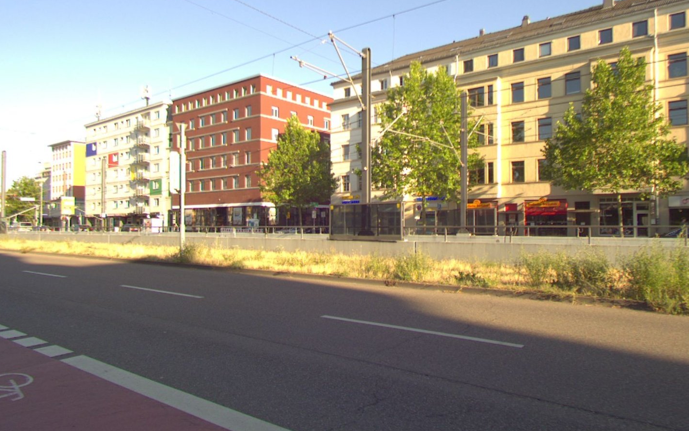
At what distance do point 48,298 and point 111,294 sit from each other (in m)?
1.10

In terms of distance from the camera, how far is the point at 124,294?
32.1 ft

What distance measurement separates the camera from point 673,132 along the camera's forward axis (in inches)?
1368

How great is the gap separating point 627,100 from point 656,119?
7.12m

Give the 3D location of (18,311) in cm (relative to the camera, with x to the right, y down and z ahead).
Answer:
(-550, 157, 814)

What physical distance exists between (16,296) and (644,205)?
3966cm

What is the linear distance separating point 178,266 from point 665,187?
29456mm

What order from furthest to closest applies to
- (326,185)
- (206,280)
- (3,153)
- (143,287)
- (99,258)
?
(326,185)
(3,153)
(99,258)
(206,280)
(143,287)

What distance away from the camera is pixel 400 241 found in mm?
15406

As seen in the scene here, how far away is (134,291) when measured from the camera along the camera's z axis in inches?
399

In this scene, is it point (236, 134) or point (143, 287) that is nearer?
point (143, 287)

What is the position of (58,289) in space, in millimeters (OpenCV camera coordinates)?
(-6283, 1578, 10612)

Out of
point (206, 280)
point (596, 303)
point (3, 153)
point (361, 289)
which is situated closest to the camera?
point (596, 303)

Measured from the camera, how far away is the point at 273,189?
49680 mm

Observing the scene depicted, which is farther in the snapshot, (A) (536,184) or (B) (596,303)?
(A) (536,184)

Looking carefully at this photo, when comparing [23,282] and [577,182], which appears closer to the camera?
[23,282]

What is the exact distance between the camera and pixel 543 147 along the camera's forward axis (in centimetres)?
4052

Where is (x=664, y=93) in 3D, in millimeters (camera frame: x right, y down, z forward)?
(23474, -8691, 35189)

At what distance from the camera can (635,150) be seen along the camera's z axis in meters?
29.0

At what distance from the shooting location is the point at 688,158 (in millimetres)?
30227

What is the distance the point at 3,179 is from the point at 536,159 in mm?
43899

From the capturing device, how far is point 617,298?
7560mm

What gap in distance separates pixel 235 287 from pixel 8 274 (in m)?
8.25
